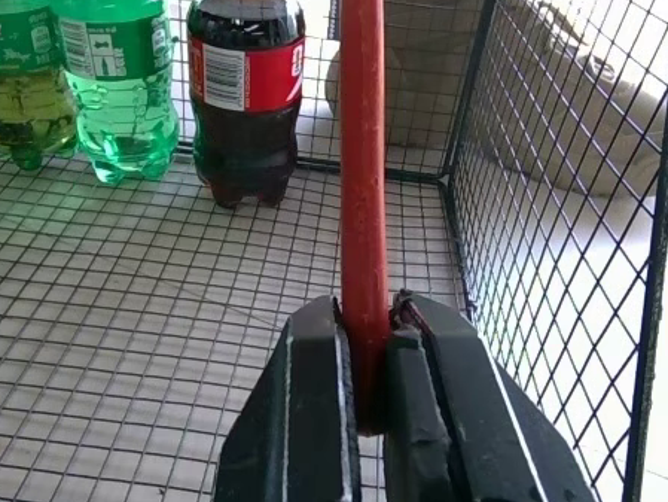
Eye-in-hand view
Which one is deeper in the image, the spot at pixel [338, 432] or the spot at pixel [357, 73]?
spot at pixel [357, 73]

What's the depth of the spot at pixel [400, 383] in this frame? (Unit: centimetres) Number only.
7.2

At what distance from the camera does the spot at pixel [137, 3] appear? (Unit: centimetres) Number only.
28.9

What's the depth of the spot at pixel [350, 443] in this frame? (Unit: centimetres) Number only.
6.3

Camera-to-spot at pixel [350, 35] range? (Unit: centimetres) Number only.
9.0

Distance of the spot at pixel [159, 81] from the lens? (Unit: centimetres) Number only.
31.5

